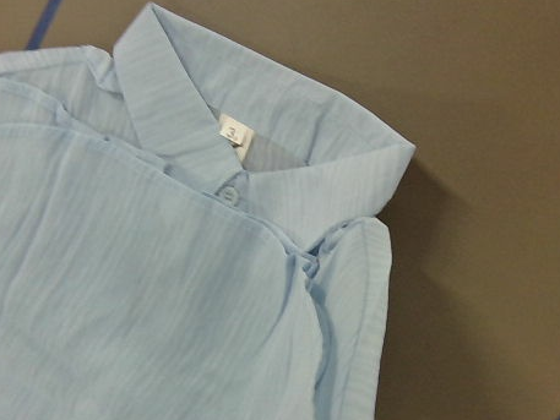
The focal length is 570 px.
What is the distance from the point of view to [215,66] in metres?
0.336

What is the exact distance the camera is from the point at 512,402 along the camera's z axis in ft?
0.929

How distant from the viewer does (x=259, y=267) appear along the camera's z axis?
296mm

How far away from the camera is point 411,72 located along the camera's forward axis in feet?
1.041

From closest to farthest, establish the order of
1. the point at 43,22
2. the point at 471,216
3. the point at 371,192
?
the point at 371,192, the point at 471,216, the point at 43,22

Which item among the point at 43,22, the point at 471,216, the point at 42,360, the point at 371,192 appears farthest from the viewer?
the point at 43,22

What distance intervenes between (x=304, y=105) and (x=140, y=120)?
0.329 ft

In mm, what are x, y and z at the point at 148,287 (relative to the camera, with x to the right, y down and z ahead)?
(-72, 42, 312)

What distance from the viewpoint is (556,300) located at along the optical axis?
0.920 ft

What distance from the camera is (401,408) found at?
30.2 cm

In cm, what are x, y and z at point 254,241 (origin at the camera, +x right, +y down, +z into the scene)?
(-1.4, 1.7, 29.9)

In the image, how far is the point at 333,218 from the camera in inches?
11.02

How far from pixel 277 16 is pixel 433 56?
9.8cm

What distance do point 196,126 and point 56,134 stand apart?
0.090 m

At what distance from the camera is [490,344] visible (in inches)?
11.37

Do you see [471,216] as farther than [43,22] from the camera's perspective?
No

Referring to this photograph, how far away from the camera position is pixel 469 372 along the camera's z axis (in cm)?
29.1

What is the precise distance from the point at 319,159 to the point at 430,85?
75 millimetres

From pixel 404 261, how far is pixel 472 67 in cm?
11.1

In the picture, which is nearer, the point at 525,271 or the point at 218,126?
the point at 525,271

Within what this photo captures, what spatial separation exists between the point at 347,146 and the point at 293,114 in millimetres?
36

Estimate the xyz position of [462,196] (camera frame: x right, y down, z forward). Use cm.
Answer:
(9.7, -0.7, 30.1)

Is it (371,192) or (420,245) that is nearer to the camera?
(371,192)
